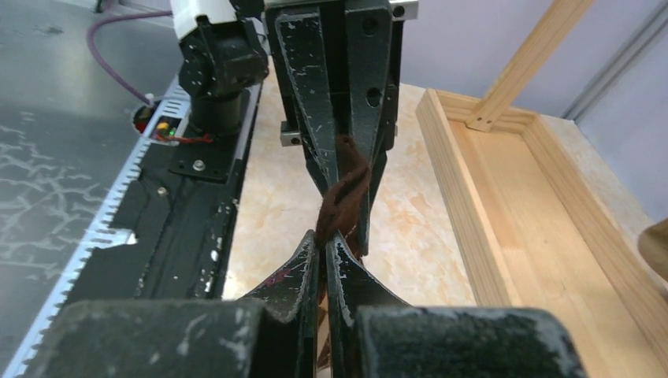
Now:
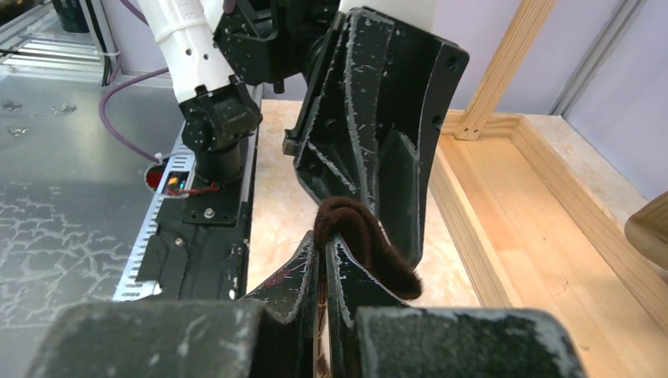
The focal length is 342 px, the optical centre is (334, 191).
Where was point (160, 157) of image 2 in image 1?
[151, 99]
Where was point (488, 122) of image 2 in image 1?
[503, 115]
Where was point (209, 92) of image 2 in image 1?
[212, 25]
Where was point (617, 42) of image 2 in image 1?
[647, 51]
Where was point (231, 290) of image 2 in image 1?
[214, 251]
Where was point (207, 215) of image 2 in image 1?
[196, 167]
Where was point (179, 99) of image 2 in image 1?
[179, 34]
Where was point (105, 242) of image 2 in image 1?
[79, 180]
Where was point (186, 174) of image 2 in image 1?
[178, 121]
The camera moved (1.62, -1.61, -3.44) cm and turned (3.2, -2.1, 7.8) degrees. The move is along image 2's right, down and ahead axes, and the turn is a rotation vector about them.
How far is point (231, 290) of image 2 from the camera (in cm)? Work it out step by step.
Match in image 1: (214, 251)
Lens distortion: small
With the camera's turn undone = (214, 251) rotated by (-3.2, 2.1, -7.8) degrees = (237, 285)
Parallax in x = 237 − 231 = 6 px, too small to triangulate
Estimated depth ≈ 39.2 cm
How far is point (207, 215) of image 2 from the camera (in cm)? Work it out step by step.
Match in image 1: (196, 167)
Lens distortion: small
With the camera's turn undone = (196, 167) rotated by (-3.2, 2.1, -7.8) degrees = (210, 204)
Parallax in y = 204 − 215 = -11 px
Pixels from centre = 204 − 191 = 13 px
Depth = (focal length × move down − pixels from centre × move ahead) / parallax = (342 × (-1.61) − 13 × (-3.44)) / (-11) = (-550.62 − (-44.72)) / (-11) = -505.9 / (-11) = 46.0 cm
